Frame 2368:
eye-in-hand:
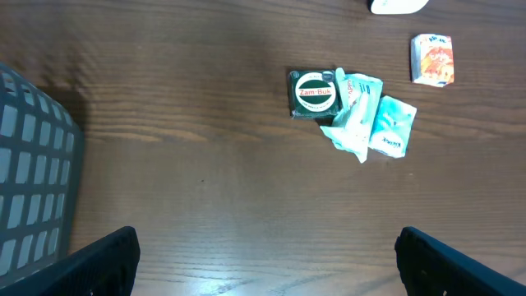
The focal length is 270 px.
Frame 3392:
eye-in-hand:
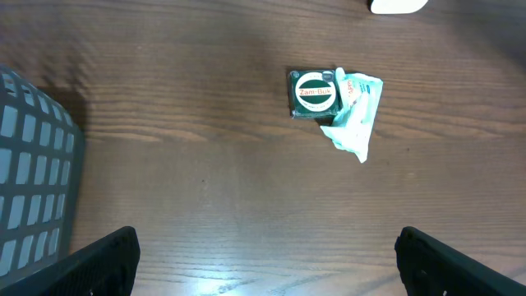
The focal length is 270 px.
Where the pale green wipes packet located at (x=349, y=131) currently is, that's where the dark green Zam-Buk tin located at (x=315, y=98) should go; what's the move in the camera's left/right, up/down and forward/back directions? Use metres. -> Right: 0.042 metres; down: 0.046 metres; back: 0.014 metres.
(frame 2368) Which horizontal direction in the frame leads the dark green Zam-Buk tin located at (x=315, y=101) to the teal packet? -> Right.
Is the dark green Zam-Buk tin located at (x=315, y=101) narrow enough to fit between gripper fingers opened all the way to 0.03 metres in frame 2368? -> Nope.
